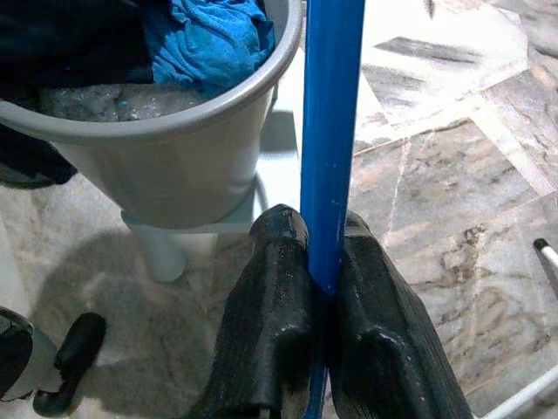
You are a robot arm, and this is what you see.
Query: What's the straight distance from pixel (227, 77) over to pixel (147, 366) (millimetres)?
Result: About 601 mm apart.
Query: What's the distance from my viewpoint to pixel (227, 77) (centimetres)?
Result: About 36.2 cm from the camera.
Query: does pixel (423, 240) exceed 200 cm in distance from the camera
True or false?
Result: false
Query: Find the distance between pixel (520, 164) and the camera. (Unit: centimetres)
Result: About 97.9 cm.
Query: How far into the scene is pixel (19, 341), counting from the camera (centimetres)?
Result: Around 42.7 cm.
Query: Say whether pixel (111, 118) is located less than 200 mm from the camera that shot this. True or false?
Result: false
